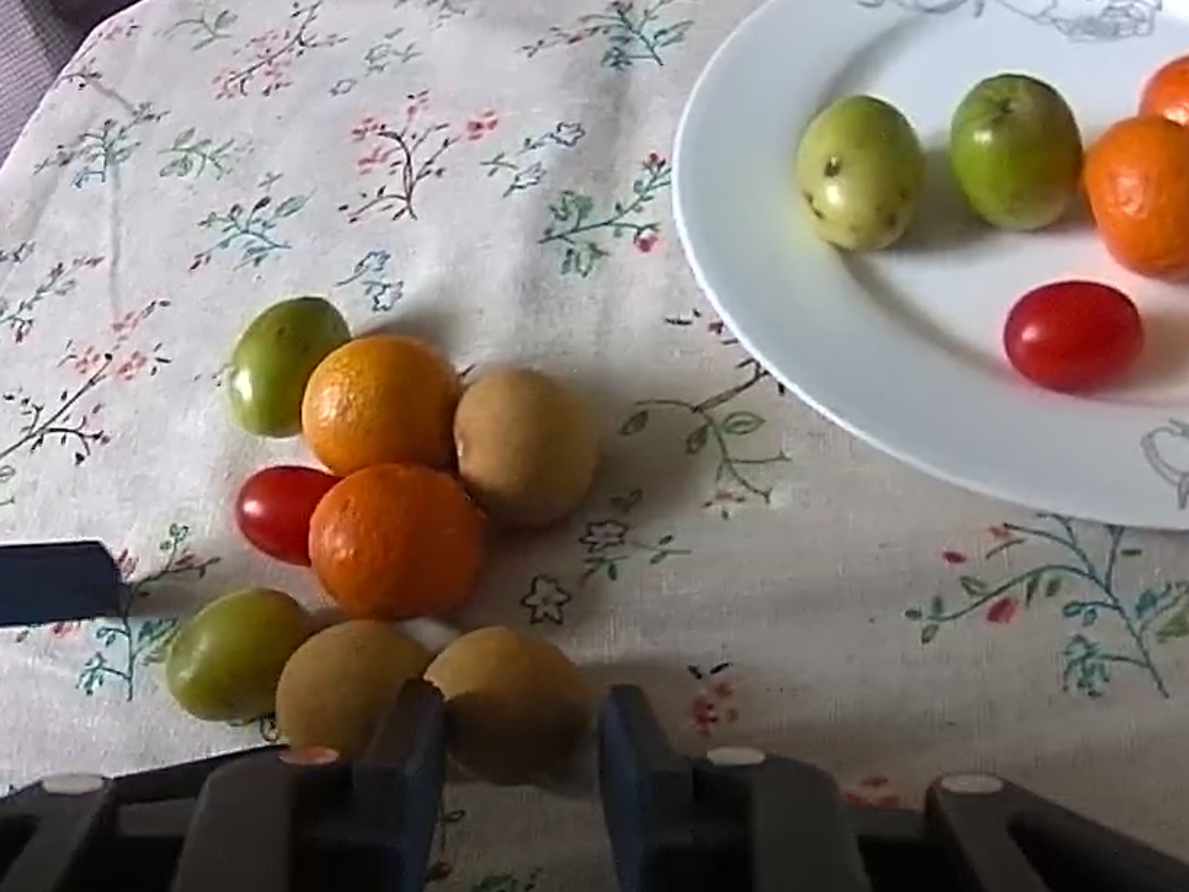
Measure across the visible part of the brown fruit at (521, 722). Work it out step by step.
True size ~ 2.1 cm
Edges: (491, 628), (538, 775)
Apparent size = sqrt((538 - 491)**2 + (775 - 628)**2) = 154 px
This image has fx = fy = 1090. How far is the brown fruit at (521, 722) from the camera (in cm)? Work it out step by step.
Distance from the camera = focal length * true size / apparent size = 1090 * 2.1 / 154 = 14.9 cm
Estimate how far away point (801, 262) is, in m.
0.215
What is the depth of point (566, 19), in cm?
31.6
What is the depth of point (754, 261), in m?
0.216
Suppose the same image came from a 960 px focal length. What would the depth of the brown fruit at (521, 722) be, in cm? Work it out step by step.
Distance from the camera = focal length * true size / apparent size = 960 * 2.1 / 154 = 13.1 cm
